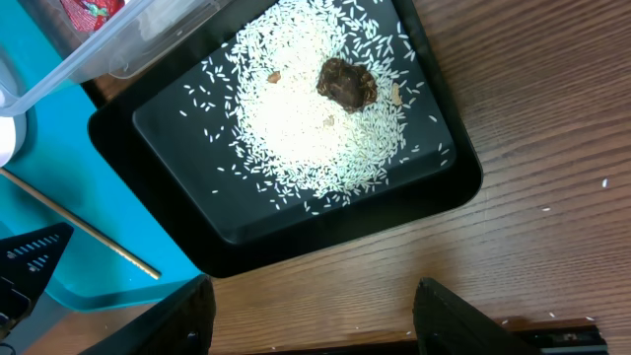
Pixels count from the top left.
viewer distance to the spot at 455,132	23 centimetres
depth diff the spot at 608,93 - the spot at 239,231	-13 centimetres
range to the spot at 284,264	35 centimetres
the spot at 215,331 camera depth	44 centimetres
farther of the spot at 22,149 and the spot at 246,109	The spot at 22,149
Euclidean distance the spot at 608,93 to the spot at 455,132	9 centimetres
